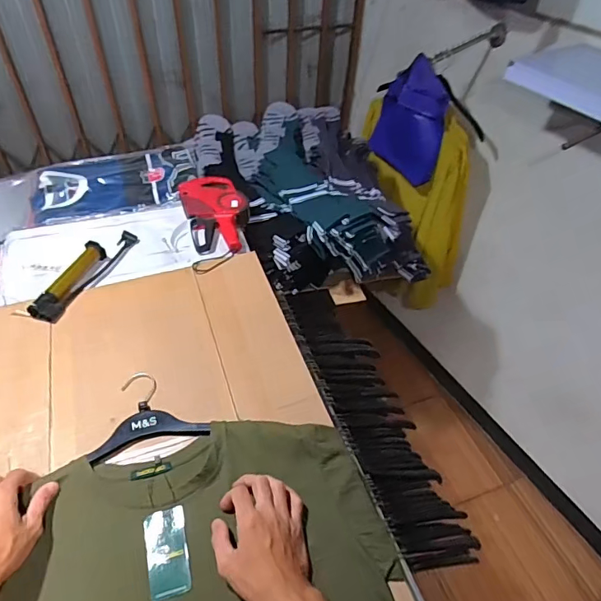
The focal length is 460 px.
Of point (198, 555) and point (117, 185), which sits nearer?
point (198, 555)

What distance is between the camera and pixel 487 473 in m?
1.740

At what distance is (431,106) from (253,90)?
1071 millimetres

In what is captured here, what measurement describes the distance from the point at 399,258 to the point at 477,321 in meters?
0.969

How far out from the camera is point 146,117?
6.645ft

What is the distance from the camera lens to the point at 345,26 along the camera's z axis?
208.4 cm

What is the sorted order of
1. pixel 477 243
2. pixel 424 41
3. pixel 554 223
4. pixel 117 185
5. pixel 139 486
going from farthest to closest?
pixel 477 243 > pixel 424 41 > pixel 554 223 > pixel 117 185 > pixel 139 486

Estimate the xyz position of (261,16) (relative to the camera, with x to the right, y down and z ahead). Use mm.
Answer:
(-167, -1214, 1979)

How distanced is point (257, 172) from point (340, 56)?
4.308 feet

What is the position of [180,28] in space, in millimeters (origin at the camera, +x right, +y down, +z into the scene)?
(-490, -1114, 1898)

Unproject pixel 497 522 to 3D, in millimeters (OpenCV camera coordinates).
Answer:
(695, 782, 1634)

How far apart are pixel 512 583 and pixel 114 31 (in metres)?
2.465

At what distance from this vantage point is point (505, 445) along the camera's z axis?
69.82 inches

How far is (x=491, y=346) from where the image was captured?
1.920 m

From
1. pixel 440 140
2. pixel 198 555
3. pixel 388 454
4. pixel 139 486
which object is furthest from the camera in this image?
pixel 440 140

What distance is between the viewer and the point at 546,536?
158.7cm

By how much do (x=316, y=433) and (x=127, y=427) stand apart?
0.879 ft

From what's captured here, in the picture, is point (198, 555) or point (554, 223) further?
point (554, 223)

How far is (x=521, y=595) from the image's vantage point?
148.6 centimetres

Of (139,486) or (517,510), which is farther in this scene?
(517,510)

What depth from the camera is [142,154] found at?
1.250 metres

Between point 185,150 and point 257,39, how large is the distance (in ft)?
3.569

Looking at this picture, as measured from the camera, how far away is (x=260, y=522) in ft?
1.718
